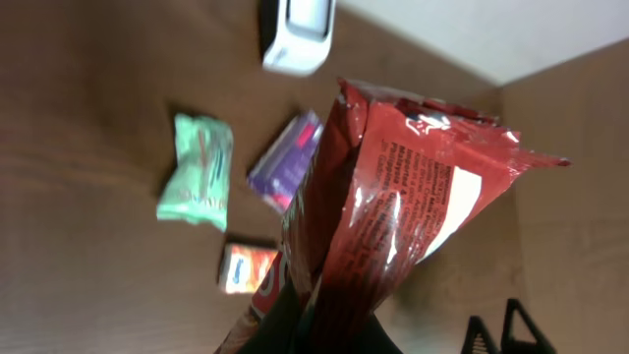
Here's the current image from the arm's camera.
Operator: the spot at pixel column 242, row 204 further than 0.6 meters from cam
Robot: Nope
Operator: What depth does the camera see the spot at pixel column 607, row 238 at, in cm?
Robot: The spot at pixel column 607, row 238 appears at a camera distance of 75.2 centimeters.
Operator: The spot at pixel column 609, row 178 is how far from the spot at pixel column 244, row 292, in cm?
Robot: Straight-line distance, the spot at pixel column 244, row 292 to the spot at pixel column 609, row 178: 88.1 centimeters.
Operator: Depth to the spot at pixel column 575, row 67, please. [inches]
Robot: The distance from the camera to the spot at pixel column 575, row 67 is 32.4 inches.
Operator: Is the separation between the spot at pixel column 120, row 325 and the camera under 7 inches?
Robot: Nope
